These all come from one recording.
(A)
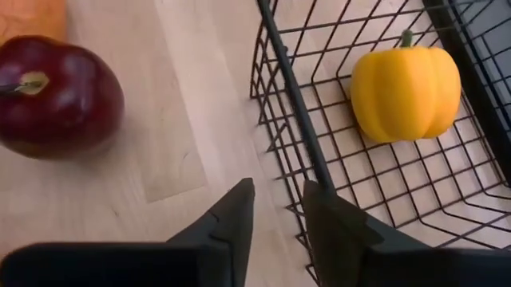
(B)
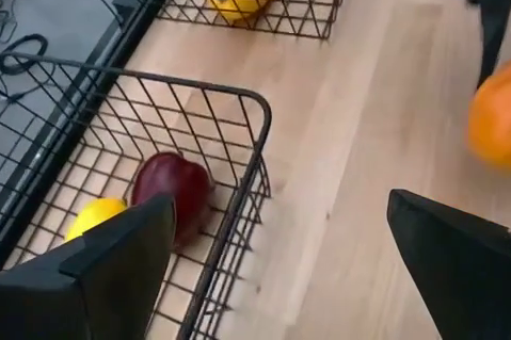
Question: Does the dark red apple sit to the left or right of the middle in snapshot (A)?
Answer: left

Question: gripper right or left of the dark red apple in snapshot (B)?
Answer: right

